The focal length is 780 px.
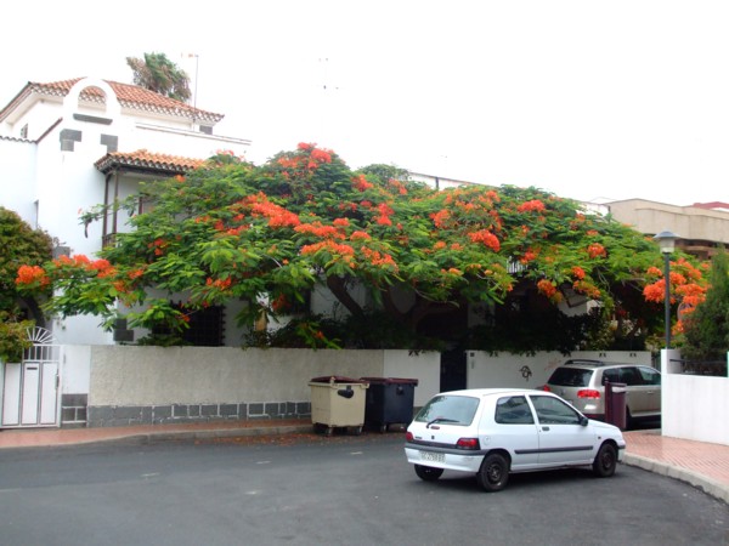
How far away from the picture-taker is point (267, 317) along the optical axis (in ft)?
63.8

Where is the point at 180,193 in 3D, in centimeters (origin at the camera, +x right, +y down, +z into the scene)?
(-434, -188, 1834)

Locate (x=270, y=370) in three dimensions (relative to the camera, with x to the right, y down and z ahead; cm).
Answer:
(-229, 238, 1892)

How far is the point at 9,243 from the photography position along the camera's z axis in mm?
20359

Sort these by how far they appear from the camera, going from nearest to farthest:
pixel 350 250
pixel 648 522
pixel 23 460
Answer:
pixel 648 522 < pixel 23 460 < pixel 350 250

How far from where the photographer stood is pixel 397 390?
1817 cm

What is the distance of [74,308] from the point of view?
16438 mm

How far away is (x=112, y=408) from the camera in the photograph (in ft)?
55.0

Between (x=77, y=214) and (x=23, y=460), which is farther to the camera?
(x=77, y=214)

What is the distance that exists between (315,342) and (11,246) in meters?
8.37

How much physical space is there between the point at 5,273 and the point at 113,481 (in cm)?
1064

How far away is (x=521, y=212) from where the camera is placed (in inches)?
839

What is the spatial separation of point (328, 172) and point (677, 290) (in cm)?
887

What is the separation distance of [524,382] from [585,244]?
4.94m

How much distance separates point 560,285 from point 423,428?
36.4 feet

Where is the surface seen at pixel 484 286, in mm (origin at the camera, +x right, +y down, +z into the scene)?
(2851, 333, 18531)

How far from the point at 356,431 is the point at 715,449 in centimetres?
744

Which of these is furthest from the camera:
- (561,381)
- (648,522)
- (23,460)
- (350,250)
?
(561,381)

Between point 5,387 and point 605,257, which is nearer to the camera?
point 5,387

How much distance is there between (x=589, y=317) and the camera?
25016 mm

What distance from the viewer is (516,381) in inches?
907

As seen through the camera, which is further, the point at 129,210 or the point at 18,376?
the point at 129,210

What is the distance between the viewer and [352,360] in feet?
65.8
